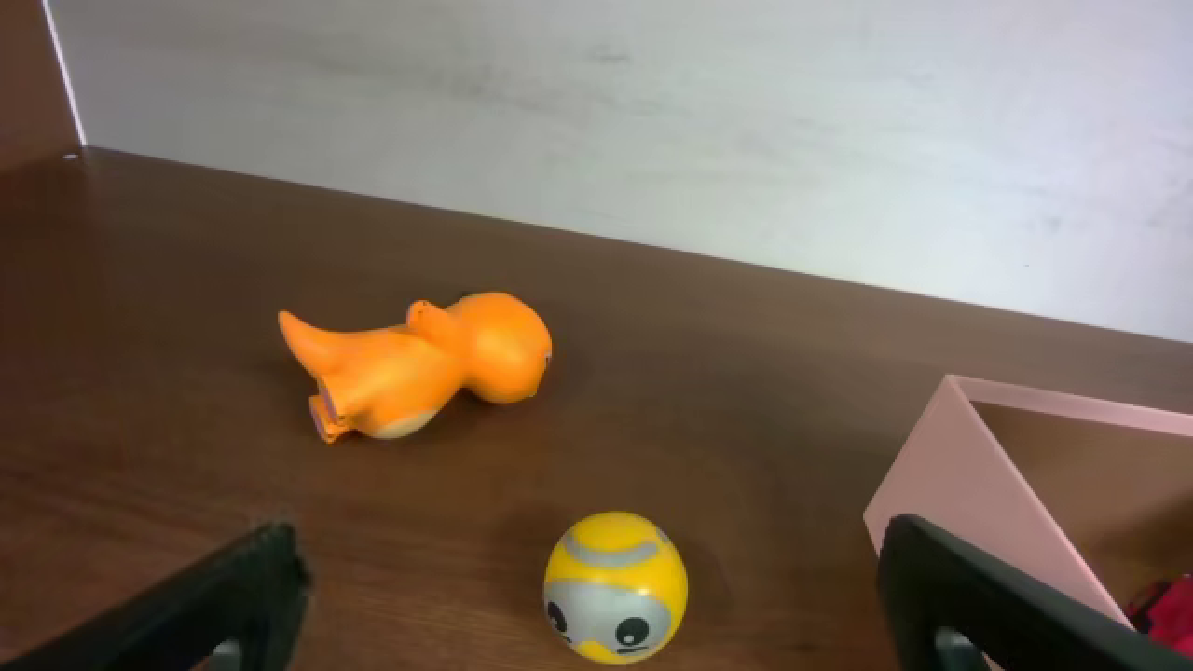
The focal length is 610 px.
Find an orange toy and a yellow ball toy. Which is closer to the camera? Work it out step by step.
Orange toy: at (392, 371), depth ≈ 30.6 cm
Yellow ball toy: at (616, 586), depth ≈ 22.5 cm
Compare the depths: 22.5 < 30.6
Answer: yellow ball toy
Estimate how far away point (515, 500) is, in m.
0.315
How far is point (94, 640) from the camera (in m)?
0.060
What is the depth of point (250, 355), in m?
0.380
